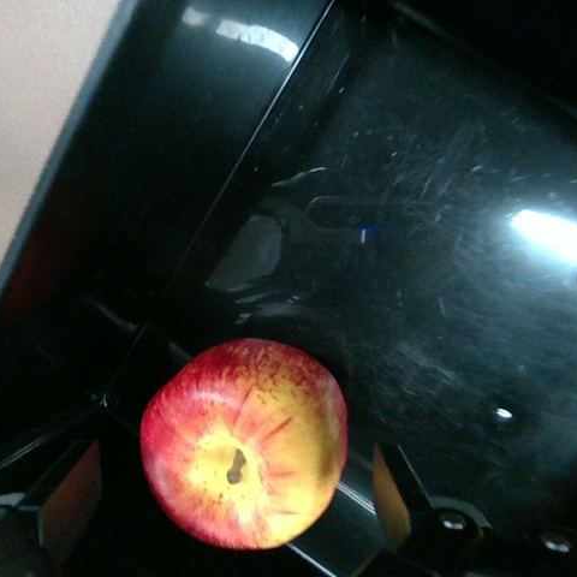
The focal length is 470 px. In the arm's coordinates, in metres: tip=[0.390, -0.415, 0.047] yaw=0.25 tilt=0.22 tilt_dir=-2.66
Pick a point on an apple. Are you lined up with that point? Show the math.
Apple: pixel (244, 438)
Spot straight below the gripper: (236, 469)
Error right in the picture: about 0.008 m
Error up in the picture: about 0.021 m
Picture right, in the arm's axes = (cos(yaw), sin(yaw)) = (cos(0.25), sin(0.25)) = (0.969, 0.247)
Picture up, in the arm's axes = (-sin(yaw), cos(yaw)) = (-0.247, 0.969)
Move = error right * picture right + error up * picture up = 0.008 * (0.969, 0.247) + 0.021 * (-0.247, 0.969) = (0.003, 0.022) m
Target = tip + move = (0.390, -0.415) + (0.003, 0.022) = (0.393, -0.393) m
Distance to move = sqrt(0.003^2 + 0.022^2) = 0.022 m
Lined up (within 0.02 m)? 0.022 >= 0.02, so no
